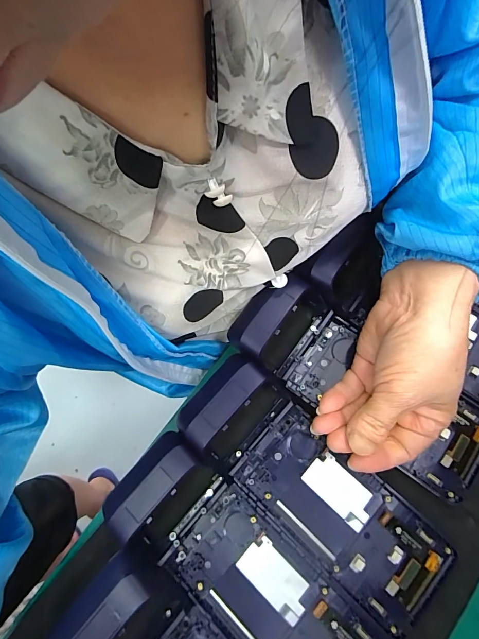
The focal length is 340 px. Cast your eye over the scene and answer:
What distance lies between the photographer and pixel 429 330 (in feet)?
0.705

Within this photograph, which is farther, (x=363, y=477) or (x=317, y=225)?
(x=363, y=477)

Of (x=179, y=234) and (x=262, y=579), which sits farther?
(x=262, y=579)

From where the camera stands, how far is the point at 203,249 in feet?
0.741

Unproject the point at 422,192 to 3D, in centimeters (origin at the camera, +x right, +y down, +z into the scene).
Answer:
(12.5, -8.7, 23.4)

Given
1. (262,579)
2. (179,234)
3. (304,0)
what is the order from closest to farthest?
(304,0) → (179,234) → (262,579)

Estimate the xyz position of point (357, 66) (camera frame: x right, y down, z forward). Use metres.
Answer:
(0.059, -0.127, 0.173)

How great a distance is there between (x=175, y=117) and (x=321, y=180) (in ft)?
0.299

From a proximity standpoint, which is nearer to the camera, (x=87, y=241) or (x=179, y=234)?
(x=87, y=241)

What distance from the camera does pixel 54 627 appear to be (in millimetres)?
256

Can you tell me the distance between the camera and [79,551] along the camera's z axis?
29.2 cm

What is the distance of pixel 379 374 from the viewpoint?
232mm

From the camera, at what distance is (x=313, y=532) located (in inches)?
10.63

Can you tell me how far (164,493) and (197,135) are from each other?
0.237 metres

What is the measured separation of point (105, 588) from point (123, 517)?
1.90 inches

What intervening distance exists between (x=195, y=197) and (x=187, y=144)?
2.8cm

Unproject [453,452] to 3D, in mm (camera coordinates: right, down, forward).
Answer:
(171, 106, 272)

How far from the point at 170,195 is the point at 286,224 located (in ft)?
0.251

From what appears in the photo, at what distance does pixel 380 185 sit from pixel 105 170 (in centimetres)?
17.2

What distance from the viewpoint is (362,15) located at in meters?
0.158

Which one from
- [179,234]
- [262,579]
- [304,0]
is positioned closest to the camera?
[304,0]

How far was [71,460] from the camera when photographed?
3.224 feet

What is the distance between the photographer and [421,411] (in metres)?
0.237
